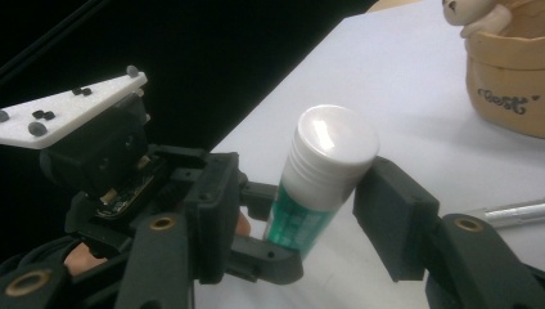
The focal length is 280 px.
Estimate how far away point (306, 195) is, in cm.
9.1
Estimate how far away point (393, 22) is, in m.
0.415
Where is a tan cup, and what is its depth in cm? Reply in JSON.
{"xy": [505, 56], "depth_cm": 15.5}
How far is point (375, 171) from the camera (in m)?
0.081
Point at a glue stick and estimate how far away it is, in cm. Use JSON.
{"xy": [333, 151], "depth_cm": 7.9}
